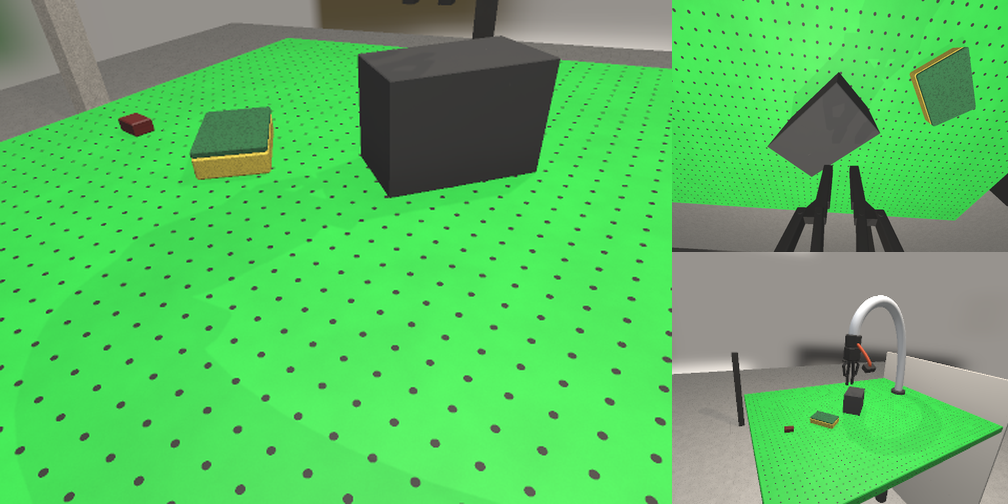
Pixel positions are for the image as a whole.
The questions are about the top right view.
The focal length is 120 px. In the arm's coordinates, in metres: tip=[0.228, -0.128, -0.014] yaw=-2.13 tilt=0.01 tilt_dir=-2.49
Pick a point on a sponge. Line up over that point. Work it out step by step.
Sponge: pixel (945, 86)
Going straight down, the gripper lands at: (841, 149)
Gap right in the image ≈ 0.160 m
Gap up in the image ≈ 0.074 m
Image right, in the arm's axes = (cos(yaw), sin(yaw)) = (cos(-2.13), sin(-2.13)) = (-0.531, -0.848)
Image up, in the arm's axes = (-sin(yaw), cos(yaw)) = (0.848, -0.531)
Move = gap right * image right + gap up * image up = 0.160 * (-0.531, -0.848) + 0.074 * (0.848, -0.531) = (-0.022, -0.175) m
Goal = tip + move = (0.228, -0.128) + (-0.022, -0.175) = (0.206, -0.303) m
Distance to move = sqrt((-0.022)^2 + (-0.175)^2) = 0.176 m
Lined up already (within 0.02 m)? 0.176 >= 0.02, so no
